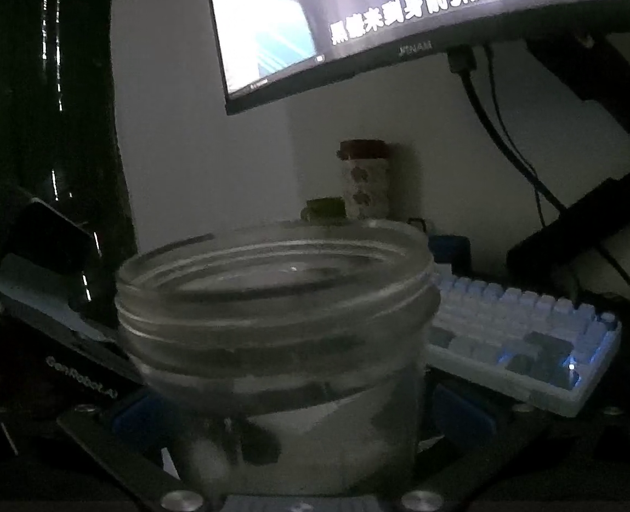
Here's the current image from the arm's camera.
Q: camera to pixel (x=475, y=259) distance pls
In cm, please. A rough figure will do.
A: Estimated at 59 cm.
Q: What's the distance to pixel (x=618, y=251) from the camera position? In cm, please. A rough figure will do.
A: That's 39 cm.
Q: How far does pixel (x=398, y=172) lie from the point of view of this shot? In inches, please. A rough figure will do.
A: About 27 in from the camera.
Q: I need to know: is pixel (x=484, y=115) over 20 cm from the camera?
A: yes
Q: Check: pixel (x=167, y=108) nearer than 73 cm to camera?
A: no
